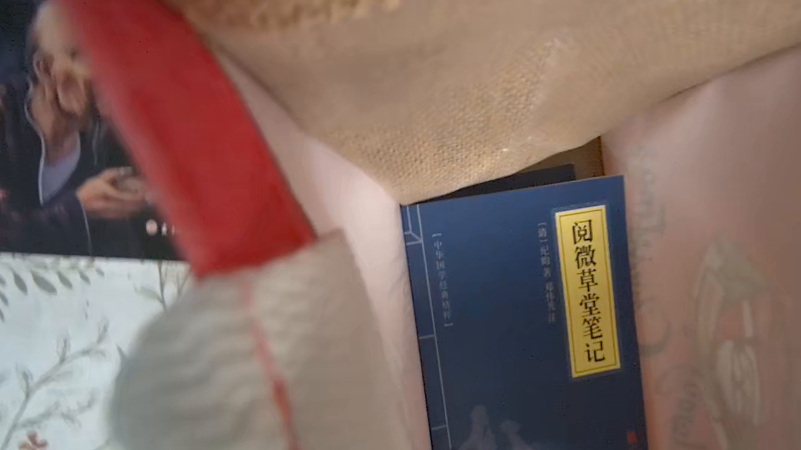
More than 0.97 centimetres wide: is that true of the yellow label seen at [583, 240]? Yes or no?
Yes.
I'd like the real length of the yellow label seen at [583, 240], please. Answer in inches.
Approximately 3 inches.
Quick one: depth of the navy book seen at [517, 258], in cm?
Around 18 centimetres.
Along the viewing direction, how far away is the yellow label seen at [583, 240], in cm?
About 18 centimetres from the camera.
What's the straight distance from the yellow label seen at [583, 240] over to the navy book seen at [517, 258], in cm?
3 centimetres or so.
